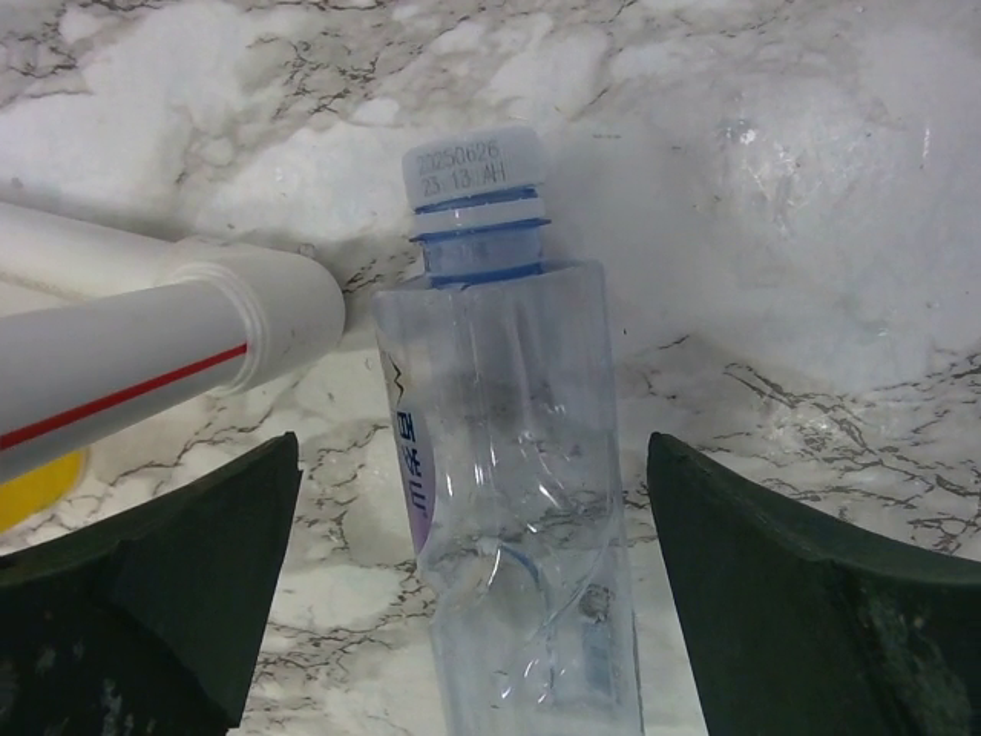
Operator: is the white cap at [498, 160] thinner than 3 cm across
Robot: Yes.
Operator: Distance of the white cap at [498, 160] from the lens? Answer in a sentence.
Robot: The white cap at [498, 160] sits about 12.6 cm away.
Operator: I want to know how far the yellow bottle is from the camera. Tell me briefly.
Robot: Somewhere near 20.9 cm.
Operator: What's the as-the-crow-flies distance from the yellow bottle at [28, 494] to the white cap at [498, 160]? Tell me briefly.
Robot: Looks like 20.5 cm.
